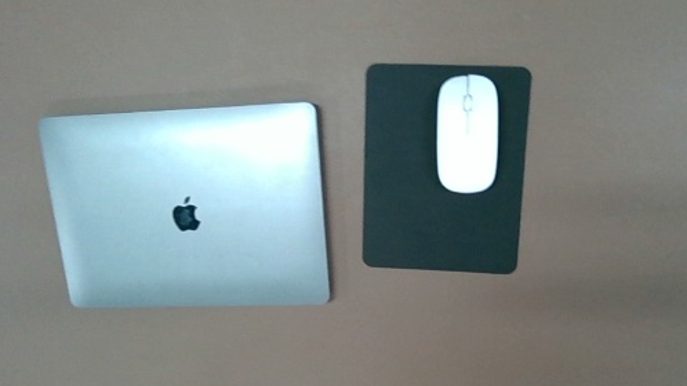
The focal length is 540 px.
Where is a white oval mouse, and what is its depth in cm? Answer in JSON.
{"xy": [468, 134], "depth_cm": 52.1}
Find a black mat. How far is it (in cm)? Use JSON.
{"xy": [439, 225], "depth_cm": 56.6}
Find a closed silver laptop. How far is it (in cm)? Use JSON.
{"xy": [182, 201], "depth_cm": 57.8}
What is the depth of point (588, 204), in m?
0.55
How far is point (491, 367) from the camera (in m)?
0.59
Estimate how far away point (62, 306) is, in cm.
62.4
